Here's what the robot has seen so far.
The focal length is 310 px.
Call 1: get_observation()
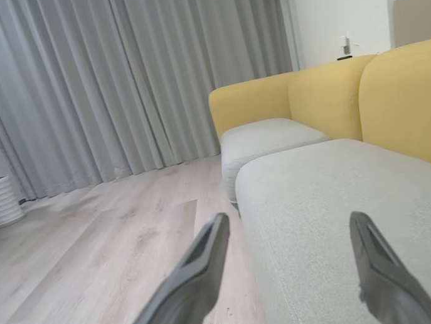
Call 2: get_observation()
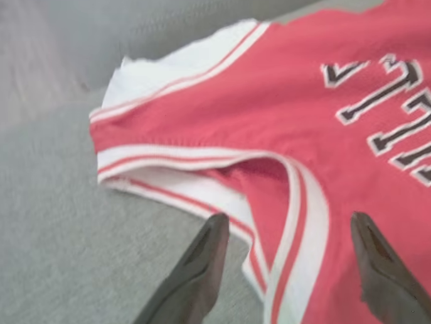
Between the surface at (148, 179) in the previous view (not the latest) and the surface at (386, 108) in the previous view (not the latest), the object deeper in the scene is the surface at (148, 179) in the previous view (not the latest).
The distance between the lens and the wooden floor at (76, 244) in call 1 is 6 ft.
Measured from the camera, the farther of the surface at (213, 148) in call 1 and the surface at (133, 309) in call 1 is the surface at (213, 148) in call 1.
